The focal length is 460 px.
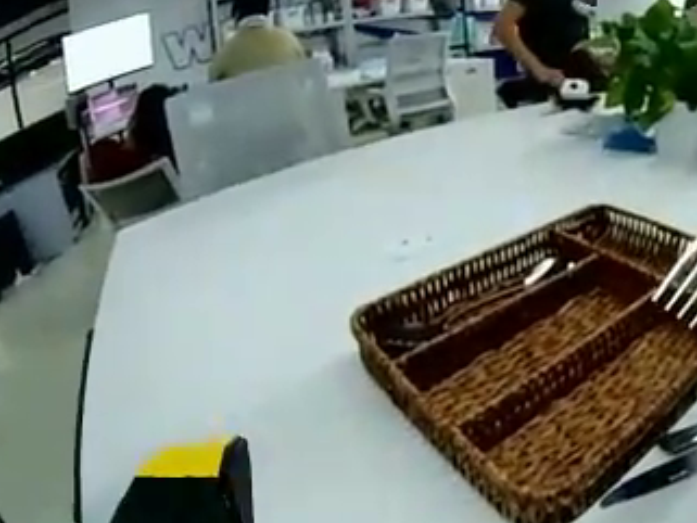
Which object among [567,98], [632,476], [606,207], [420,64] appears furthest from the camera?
[420,64]

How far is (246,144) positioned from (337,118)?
26.0 cm

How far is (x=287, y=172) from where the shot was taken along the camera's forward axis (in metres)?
1.093

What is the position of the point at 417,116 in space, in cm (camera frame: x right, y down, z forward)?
(42.7, -95.3, 288.8)

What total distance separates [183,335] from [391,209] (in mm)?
396

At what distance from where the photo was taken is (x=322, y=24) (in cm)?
488.5

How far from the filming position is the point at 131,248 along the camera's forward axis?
34.29 inches

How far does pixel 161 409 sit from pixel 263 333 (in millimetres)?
147

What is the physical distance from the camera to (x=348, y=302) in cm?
53.4

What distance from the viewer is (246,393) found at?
1.370 ft

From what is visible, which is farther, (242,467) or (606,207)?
(606,207)

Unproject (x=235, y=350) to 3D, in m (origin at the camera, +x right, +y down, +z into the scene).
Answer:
(-0.127, 0.095, 0.487)

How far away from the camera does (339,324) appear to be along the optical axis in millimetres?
498

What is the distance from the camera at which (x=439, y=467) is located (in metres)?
0.306

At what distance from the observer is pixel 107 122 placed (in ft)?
8.879

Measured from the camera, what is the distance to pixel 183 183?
111.4 cm

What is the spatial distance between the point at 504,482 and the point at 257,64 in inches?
87.79

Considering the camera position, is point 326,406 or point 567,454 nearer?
point 567,454

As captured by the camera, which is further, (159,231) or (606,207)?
(159,231)

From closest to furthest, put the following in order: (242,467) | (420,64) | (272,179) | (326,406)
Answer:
(242,467) < (326,406) < (272,179) < (420,64)

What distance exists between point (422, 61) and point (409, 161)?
206.9 cm

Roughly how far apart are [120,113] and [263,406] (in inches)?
118.05

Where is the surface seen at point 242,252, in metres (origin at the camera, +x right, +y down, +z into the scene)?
(-0.173, -0.013, 0.726)
